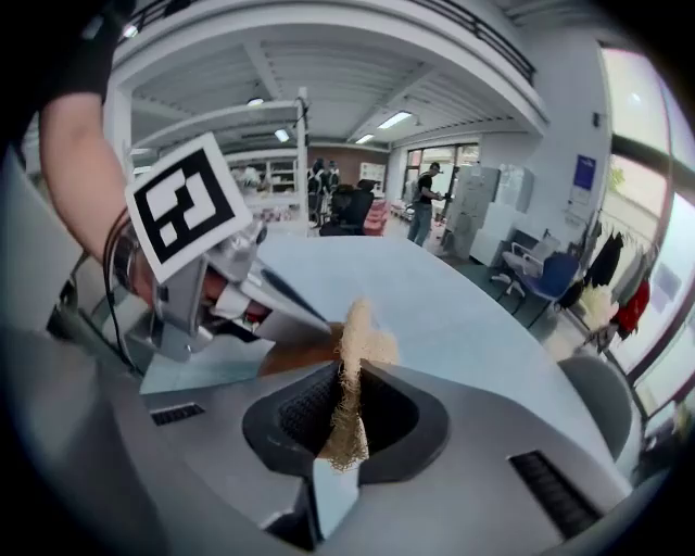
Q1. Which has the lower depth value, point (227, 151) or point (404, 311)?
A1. Point (404, 311)

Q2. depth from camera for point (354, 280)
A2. Approx. 0.359 m

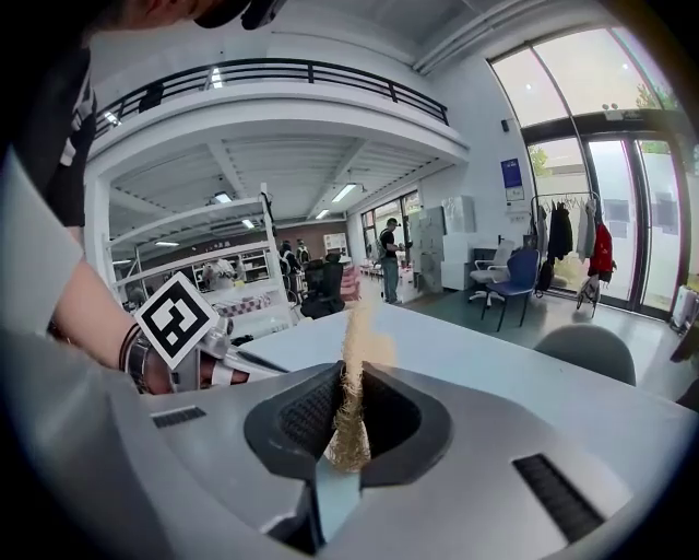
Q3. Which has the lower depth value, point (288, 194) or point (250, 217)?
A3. Point (250, 217)

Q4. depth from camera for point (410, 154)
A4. Approx. 2.643 m

